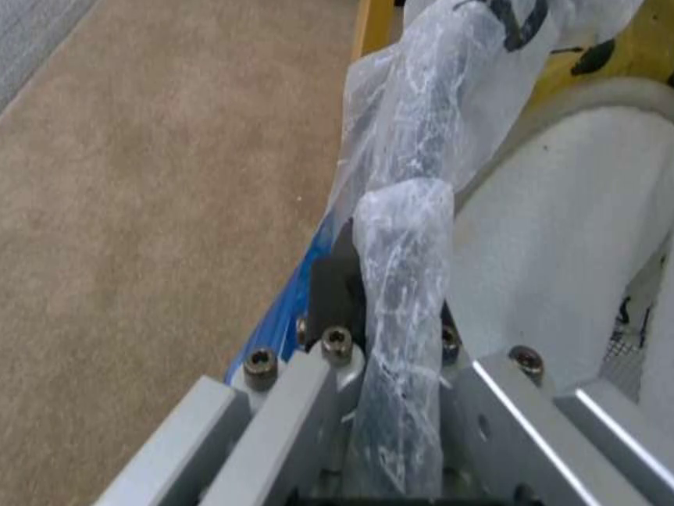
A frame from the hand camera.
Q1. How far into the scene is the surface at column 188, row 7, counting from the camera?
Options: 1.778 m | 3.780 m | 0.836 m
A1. 0.836 m

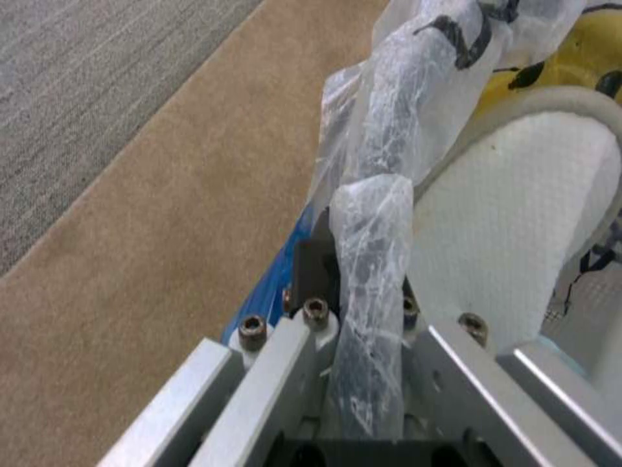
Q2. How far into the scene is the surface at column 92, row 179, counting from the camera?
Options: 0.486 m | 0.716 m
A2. 0.486 m

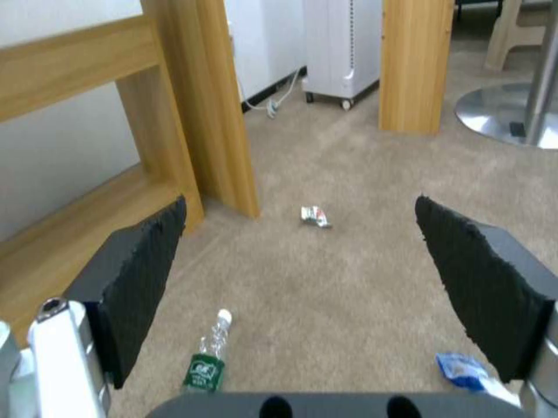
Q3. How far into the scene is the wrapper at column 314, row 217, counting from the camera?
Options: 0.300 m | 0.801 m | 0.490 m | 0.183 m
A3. 0.801 m

